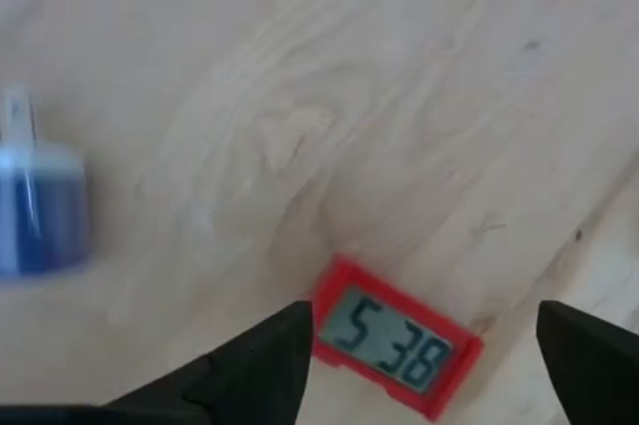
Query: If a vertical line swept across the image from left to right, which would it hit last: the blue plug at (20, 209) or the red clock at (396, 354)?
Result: the red clock
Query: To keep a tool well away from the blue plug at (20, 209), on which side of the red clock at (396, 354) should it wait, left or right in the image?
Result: right
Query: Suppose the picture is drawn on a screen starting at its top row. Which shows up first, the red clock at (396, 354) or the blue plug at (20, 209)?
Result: the blue plug
